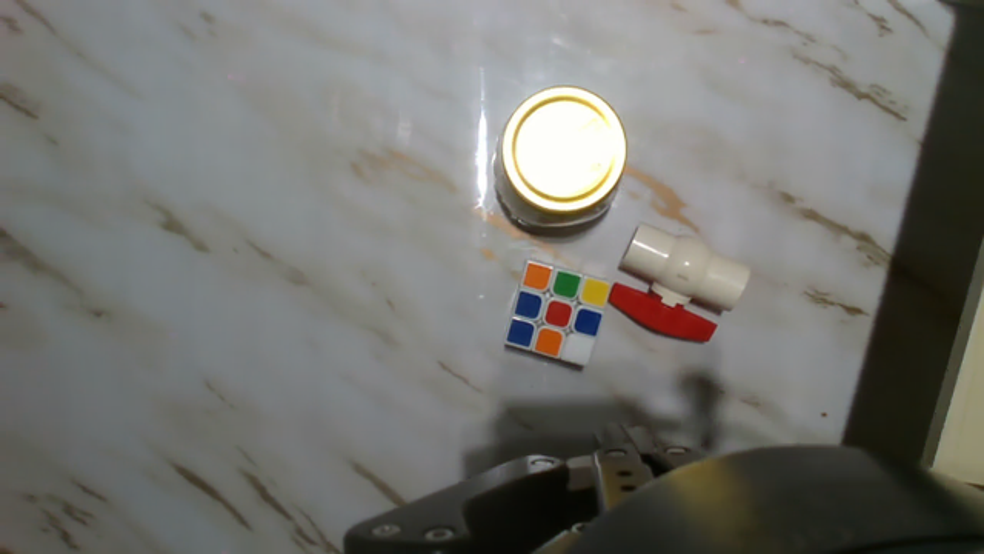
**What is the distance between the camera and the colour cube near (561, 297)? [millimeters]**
428 mm

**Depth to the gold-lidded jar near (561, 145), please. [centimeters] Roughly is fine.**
39 cm

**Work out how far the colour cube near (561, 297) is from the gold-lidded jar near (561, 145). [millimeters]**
94 mm

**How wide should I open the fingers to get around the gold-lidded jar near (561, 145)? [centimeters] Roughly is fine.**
7 cm

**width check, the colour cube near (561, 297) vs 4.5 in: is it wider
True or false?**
False

